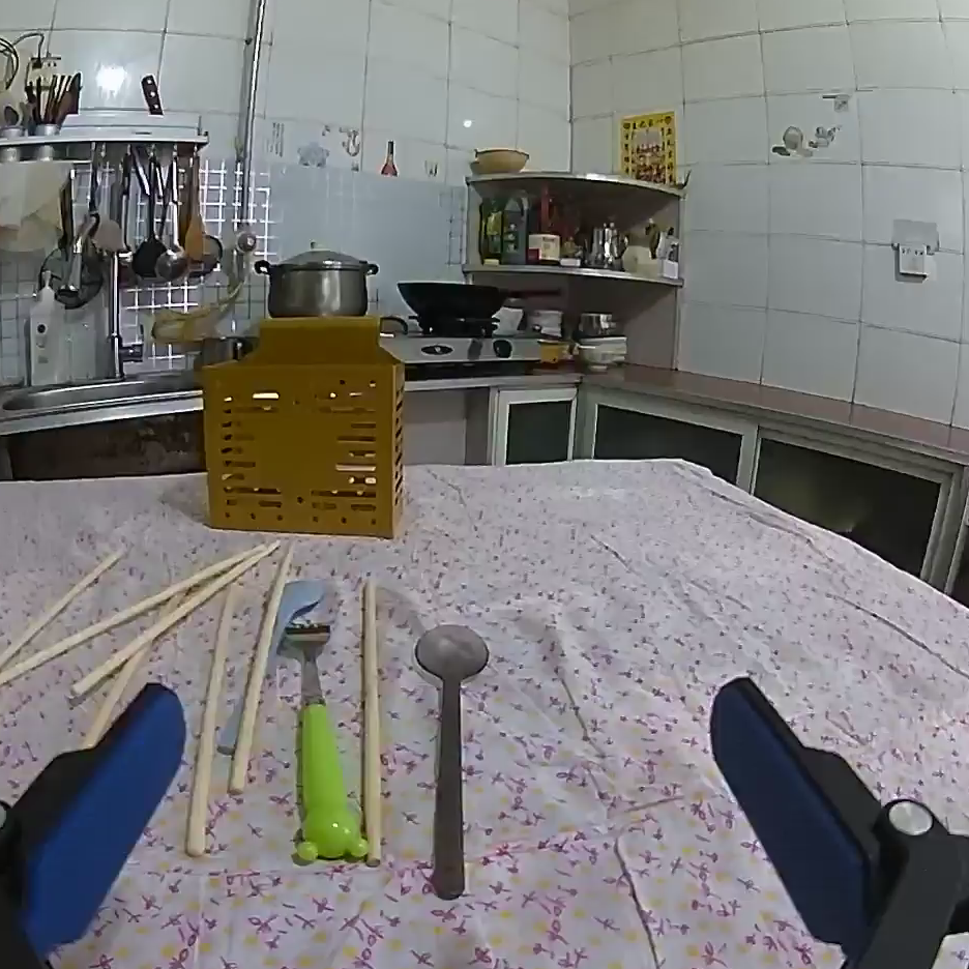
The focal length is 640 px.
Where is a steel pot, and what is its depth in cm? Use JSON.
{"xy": [313, 282], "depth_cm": 139.5}
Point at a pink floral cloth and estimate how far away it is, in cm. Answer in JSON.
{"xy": [623, 968], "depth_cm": 14.1}
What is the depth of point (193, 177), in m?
1.42
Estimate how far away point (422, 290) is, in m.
1.66
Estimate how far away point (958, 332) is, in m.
1.29
